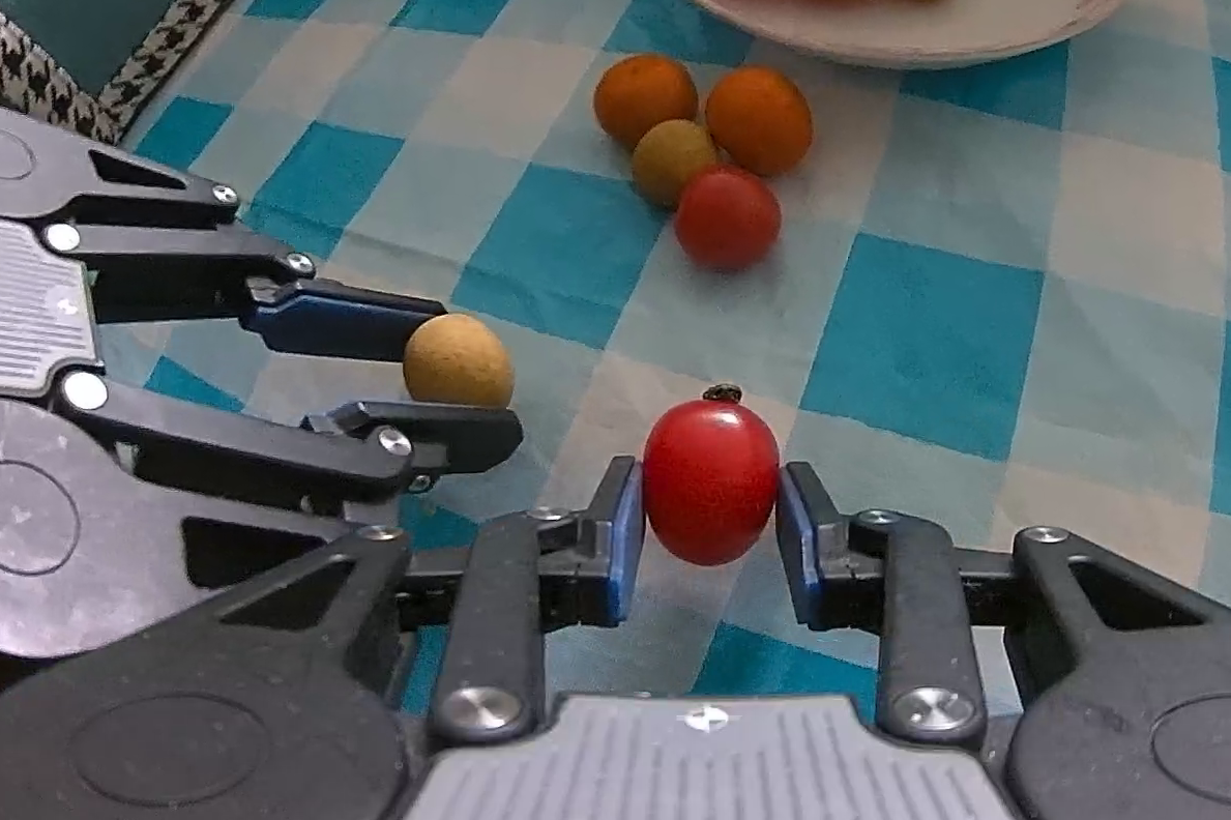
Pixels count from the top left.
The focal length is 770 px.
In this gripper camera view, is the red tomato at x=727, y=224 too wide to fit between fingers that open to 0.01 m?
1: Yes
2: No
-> 1: Yes
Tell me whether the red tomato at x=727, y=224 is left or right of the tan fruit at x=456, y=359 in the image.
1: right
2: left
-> 1: right
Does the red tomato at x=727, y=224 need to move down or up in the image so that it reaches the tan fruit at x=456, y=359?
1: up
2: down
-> 2: down
